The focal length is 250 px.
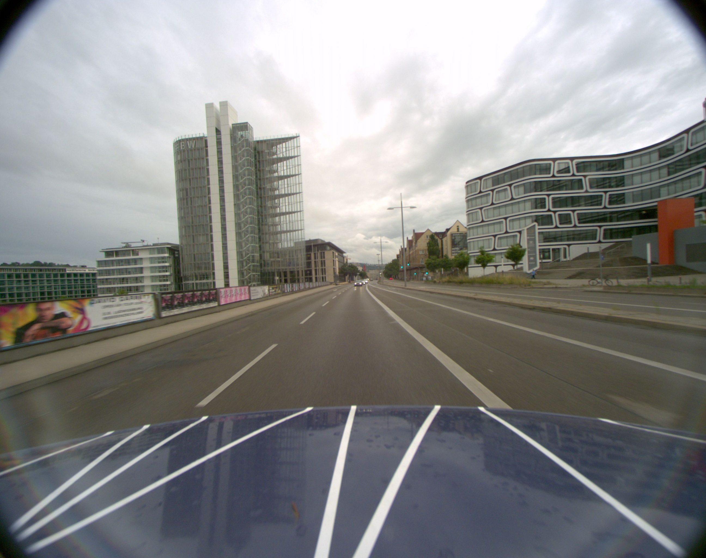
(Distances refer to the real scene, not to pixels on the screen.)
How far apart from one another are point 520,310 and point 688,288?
1310cm

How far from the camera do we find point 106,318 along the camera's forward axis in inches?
267

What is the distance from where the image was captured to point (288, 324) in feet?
31.8

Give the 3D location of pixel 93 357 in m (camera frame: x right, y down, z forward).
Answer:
(-5.79, 1.68, 5.50)

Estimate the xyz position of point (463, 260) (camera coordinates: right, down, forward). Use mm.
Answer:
(20762, -4032, 47137)

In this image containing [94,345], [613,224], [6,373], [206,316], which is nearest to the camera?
[6,373]

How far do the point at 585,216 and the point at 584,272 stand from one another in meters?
34.8

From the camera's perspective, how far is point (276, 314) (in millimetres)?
12739

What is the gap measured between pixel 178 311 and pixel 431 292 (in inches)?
786

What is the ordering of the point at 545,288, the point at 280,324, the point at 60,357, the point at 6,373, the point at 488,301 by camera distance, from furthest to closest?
the point at 545,288 > the point at 488,301 > the point at 280,324 > the point at 60,357 > the point at 6,373

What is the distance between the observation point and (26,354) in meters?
5.14

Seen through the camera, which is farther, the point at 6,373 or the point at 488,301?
the point at 488,301

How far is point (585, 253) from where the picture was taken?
50642 millimetres

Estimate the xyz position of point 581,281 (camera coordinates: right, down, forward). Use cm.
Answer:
(2632, -9, 2872)

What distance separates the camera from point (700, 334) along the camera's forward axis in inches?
219

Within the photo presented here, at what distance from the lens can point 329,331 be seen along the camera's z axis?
8.10 m

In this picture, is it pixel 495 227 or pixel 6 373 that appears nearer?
pixel 6 373

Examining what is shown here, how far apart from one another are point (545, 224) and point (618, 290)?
41.0 metres

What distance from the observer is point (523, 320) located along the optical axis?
342 inches

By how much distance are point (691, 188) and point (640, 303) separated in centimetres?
5608

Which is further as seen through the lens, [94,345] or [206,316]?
[206,316]

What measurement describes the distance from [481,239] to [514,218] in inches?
311

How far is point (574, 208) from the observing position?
170 feet
